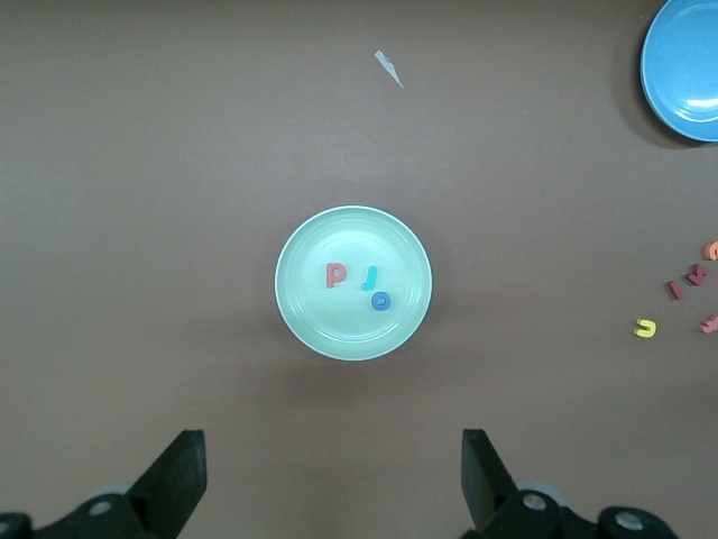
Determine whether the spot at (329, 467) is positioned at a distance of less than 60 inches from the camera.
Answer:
Yes.
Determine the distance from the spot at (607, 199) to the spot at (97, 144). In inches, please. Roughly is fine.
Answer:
About 26 inches.
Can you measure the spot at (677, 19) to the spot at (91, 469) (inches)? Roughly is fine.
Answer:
About 38 inches.
